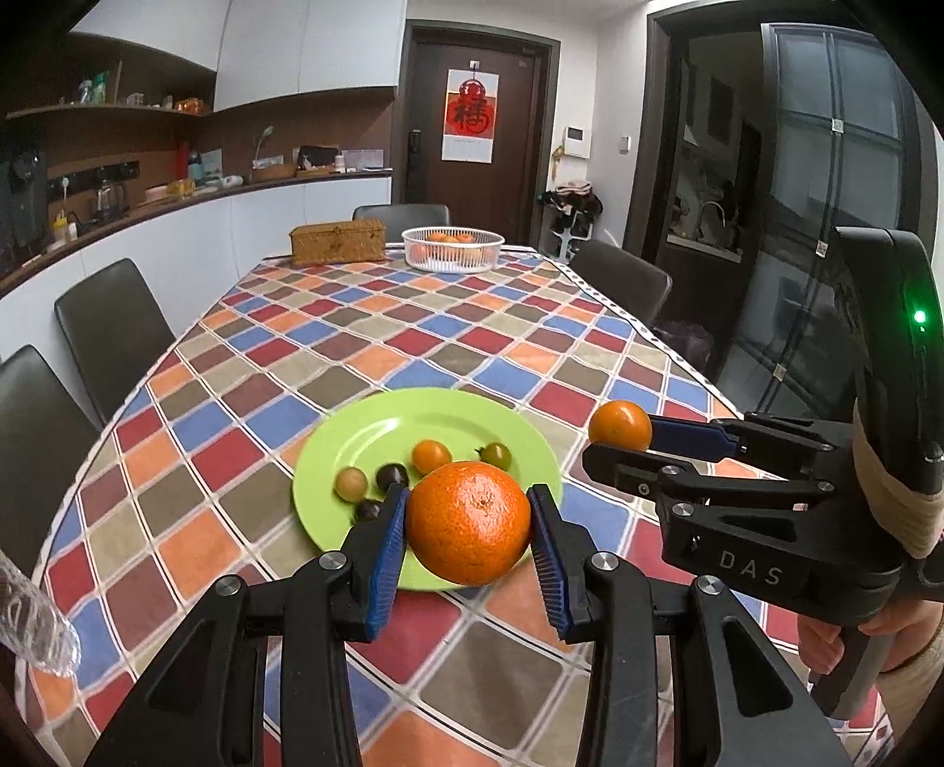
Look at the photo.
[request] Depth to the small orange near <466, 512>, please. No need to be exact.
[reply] About 98 millimeters
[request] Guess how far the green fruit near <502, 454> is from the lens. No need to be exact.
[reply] About 302 millimeters
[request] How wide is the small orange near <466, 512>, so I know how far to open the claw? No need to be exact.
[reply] About 38 millimeters
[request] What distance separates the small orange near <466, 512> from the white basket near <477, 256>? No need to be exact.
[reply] About 810 millimeters
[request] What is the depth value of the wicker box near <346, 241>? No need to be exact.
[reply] About 834 millimeters
